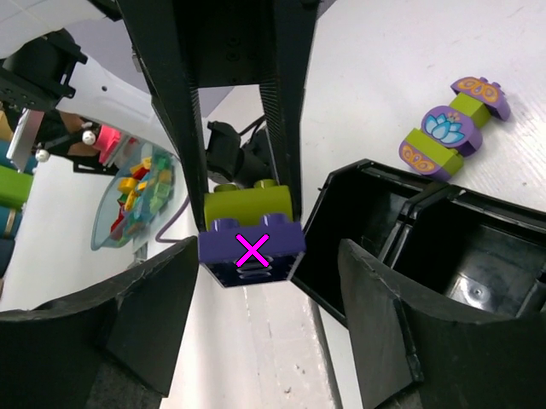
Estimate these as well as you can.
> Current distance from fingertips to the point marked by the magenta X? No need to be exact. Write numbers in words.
two inches
